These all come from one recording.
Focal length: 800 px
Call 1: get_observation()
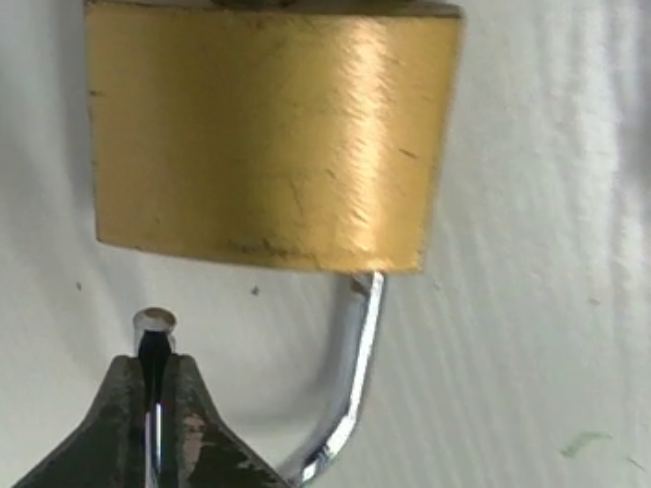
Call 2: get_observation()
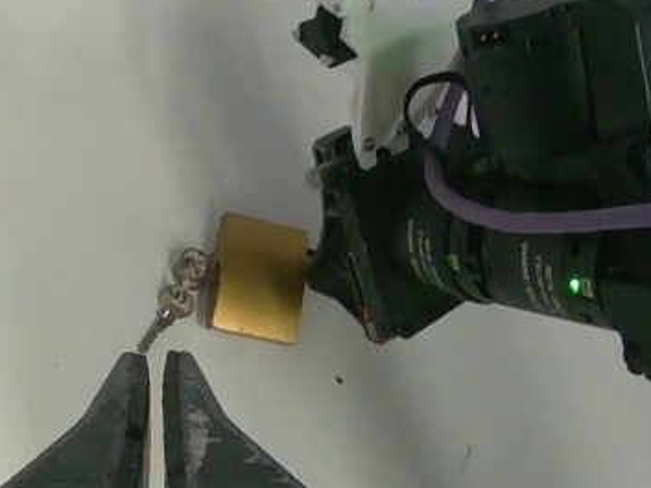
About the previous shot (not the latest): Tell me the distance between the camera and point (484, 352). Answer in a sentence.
Its depth is about 18 cm.
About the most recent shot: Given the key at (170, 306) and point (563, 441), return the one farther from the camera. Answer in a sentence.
Point (563, 441) is further away.
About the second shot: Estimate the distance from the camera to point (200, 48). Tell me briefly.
Around 48 cm.
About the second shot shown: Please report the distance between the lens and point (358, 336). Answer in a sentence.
That's 48 cm.
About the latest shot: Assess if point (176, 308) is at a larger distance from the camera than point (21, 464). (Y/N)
Y
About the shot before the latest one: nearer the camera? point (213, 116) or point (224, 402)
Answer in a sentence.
Point (213, 116) is closer to the camera.
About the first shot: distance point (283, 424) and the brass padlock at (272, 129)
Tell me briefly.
About 9 cm, straight-line.
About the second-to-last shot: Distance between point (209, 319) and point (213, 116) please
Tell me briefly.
roughly 6 cm
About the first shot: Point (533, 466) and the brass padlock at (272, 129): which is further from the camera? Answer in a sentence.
The farther one is point (533, 466).
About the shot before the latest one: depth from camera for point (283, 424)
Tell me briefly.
Estimated at 20 cm.
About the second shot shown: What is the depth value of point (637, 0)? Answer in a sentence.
The camera is 25 cm from point (637, 0).
